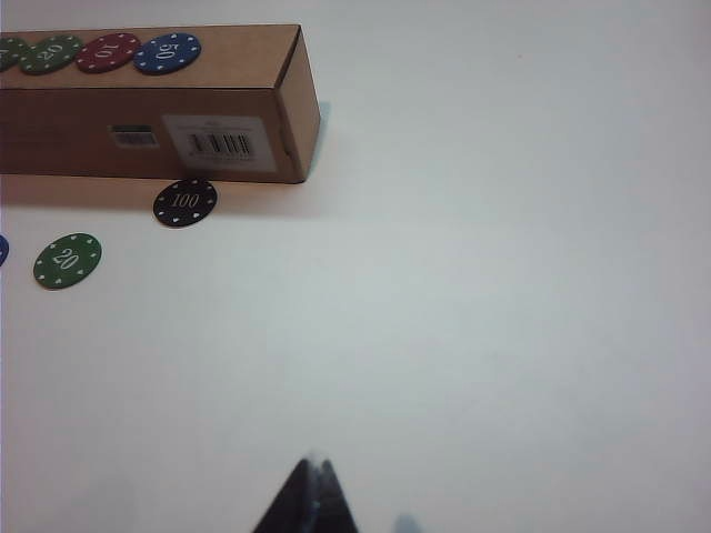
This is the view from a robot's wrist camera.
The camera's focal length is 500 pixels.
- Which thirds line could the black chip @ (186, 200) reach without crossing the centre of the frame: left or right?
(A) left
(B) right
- A
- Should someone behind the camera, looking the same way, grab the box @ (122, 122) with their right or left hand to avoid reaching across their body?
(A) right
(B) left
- B
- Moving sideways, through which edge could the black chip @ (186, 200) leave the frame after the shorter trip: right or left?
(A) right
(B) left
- B
